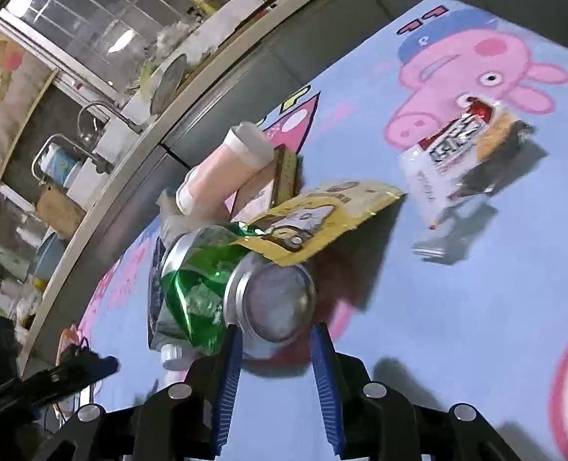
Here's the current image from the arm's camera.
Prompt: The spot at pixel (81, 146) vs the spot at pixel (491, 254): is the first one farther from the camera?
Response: yes

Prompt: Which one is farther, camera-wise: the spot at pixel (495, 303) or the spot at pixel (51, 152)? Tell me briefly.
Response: The spot at pixel (51, 152), by depth.

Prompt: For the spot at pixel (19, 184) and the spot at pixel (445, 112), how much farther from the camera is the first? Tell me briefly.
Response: It's 97.6 cm deeper.

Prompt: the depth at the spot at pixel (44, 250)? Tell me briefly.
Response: Its depth is about 112.8 cm.

